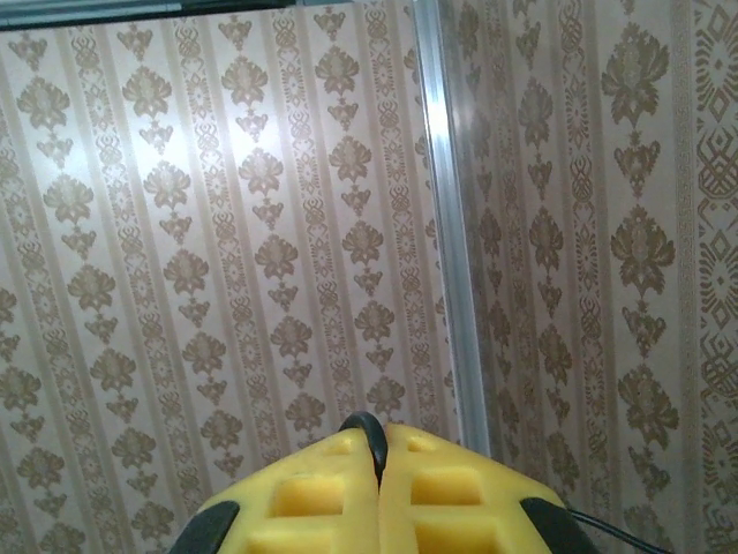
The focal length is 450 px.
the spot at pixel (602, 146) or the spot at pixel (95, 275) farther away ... the spot at pixel (95, 275)
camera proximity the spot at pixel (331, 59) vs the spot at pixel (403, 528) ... the spot at pixel (403, 528)
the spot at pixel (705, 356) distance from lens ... 12.4 inches
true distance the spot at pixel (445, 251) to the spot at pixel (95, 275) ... 21.5 inches
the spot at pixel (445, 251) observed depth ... 29.3 inches
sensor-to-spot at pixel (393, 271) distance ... 29.7 inches
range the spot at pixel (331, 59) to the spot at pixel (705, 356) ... 24.2 inches
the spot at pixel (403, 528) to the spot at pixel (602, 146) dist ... 15.9 inches
